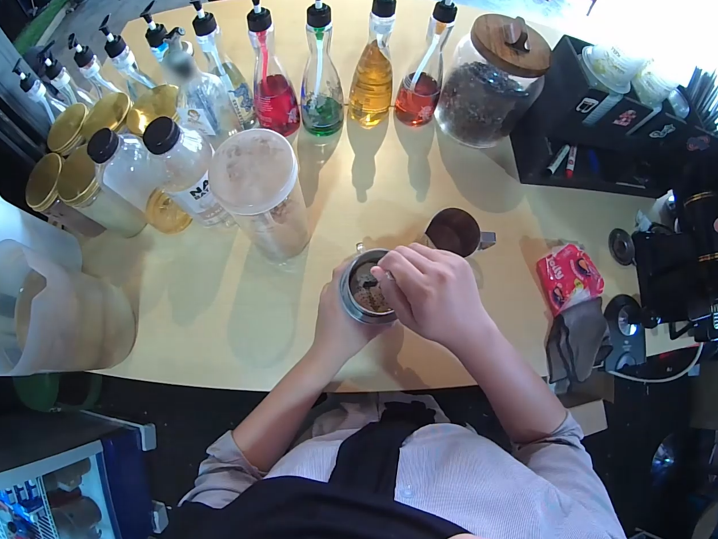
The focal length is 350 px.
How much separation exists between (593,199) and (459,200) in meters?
0.294

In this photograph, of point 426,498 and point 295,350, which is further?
point 295,350

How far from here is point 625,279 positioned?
0.541 m

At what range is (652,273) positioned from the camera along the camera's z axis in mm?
509

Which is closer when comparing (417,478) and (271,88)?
(417,478)

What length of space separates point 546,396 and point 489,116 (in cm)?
42.3

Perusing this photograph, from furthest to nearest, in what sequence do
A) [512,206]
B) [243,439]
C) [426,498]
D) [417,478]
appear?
[512,206] > [243,439] > [417,478] > [426,498]

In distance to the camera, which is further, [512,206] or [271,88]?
[512,206]

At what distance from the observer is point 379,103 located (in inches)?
20.54

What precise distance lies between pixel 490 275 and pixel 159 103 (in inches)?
21.71

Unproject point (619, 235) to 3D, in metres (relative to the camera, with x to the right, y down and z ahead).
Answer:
(0.510, -0.068, 0.551)

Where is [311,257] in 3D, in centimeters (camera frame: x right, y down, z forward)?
(-7.0, -1.7, 51.8)

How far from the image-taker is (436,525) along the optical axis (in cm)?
18.9

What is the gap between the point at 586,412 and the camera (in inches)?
47.60

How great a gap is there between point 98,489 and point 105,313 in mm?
1100

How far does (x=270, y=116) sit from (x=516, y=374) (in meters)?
0.496

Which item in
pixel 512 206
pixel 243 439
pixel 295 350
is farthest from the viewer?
pixel 512 206

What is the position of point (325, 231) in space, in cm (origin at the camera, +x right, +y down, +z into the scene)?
(-5.1, -5.8, 52.7)

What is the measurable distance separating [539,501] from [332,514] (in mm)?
160

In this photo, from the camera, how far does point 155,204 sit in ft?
1.640

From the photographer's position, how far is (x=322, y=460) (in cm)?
28.4

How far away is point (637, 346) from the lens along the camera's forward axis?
50.6 cm

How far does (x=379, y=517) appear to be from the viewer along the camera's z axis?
20.4cm
